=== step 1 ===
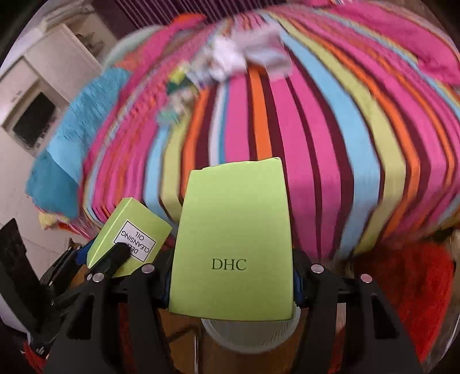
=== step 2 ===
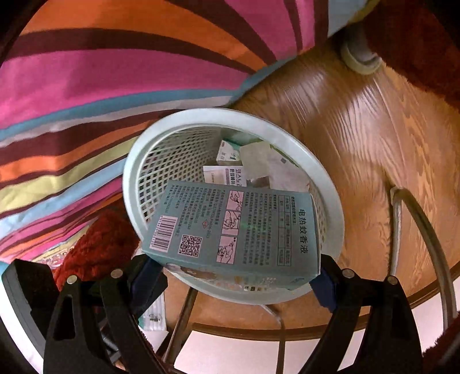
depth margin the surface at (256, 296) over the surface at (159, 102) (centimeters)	10.8
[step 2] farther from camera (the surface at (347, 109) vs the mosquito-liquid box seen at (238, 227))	surface at (347, 109)
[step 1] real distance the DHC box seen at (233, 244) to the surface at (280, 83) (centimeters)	25.4
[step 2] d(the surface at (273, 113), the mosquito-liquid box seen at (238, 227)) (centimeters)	28.2
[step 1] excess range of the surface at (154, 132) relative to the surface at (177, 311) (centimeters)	24.2
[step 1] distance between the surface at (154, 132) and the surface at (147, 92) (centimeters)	30.5
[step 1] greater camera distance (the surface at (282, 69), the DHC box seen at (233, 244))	surface at (282, 69)
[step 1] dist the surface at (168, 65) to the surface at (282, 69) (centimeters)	58.0
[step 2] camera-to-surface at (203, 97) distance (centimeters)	14.0
